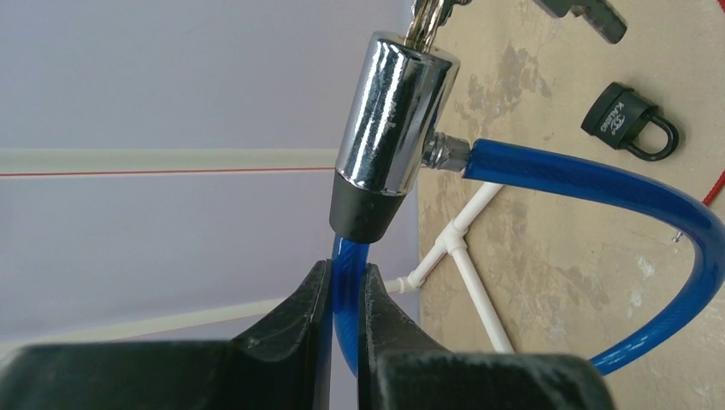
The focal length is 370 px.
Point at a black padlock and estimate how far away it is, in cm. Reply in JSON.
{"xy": [620, 114], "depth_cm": 37.0}
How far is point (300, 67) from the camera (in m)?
0.715
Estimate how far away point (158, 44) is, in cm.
61.8
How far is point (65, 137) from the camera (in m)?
0.574
